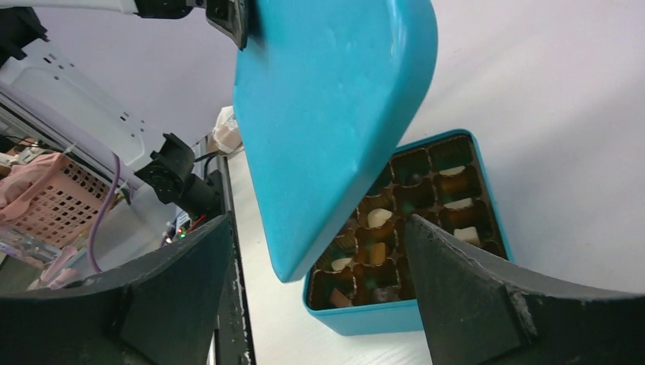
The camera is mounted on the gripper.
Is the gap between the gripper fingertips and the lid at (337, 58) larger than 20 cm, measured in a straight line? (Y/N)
N

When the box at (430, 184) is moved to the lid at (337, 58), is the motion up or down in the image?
Up

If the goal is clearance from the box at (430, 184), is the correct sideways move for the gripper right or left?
Left

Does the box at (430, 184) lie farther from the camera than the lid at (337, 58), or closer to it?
Farther

